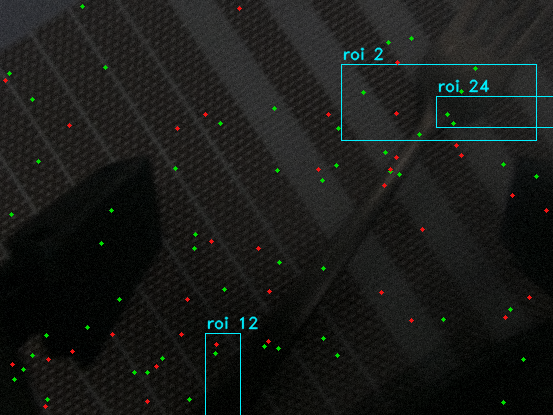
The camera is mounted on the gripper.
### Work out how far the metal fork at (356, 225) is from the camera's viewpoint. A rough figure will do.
Around 0.10 m.

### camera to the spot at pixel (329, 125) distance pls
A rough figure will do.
It's roughly 0.11 m from the lens.

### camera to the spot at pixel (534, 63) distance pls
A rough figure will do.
Around 0.10 m.

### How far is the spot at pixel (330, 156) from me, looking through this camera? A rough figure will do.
Approximately 0.10 m.

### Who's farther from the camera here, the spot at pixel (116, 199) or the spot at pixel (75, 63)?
Farther: the spot at pixel (75, 63)

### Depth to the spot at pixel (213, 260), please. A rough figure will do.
I'd say 0.11 m.

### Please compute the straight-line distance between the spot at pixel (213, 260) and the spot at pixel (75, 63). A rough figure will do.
0.07 m or so.

